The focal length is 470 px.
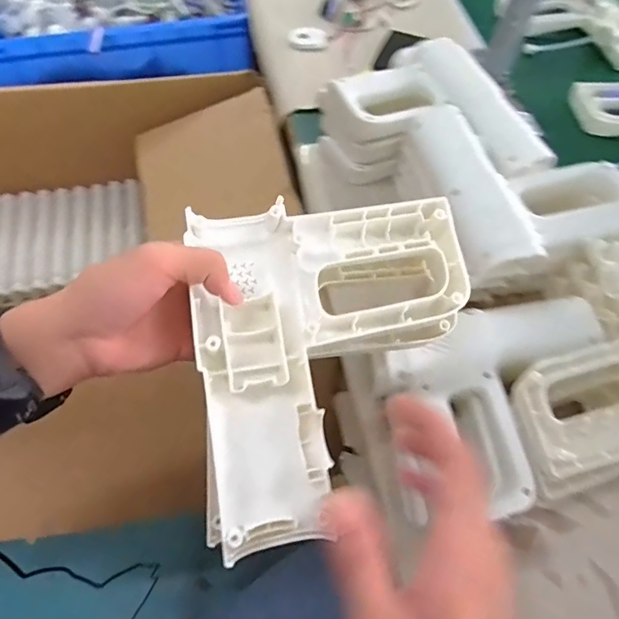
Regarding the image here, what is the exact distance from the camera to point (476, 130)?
51.6cm

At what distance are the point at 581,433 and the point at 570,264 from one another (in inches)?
7.29

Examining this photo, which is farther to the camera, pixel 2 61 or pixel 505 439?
pixel 2 61

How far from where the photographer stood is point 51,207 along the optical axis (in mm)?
849

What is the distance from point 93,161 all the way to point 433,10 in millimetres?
709

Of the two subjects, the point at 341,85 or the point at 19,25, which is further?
the point at 19,25

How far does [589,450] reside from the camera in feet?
1.203

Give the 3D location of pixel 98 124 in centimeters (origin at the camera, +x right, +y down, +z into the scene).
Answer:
(-39.1, -34.4, 87.7)

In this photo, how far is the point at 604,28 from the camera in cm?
76.5

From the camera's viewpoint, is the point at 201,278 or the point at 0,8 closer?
the point at 201,278

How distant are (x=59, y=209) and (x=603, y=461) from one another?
886mm

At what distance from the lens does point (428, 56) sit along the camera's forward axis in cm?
56.9

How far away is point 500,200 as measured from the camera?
47.1 cm

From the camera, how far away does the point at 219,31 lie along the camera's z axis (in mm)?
890

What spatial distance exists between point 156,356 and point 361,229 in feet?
0.526

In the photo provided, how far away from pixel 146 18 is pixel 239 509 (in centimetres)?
99.4

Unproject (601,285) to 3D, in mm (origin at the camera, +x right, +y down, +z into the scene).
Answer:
(278, -23, 449)

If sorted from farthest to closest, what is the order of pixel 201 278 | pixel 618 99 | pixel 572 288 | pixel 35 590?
pixel 35 590
pixel 618 99
pixel 572 288
pixel 201 278

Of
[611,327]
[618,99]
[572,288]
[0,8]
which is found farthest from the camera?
[0,8]

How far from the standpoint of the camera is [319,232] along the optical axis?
318 millimetres

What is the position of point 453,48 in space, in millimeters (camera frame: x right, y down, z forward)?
(168, -305, 552)

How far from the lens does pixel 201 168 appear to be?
72.7 centimetres

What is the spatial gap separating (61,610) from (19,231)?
661 millimetres
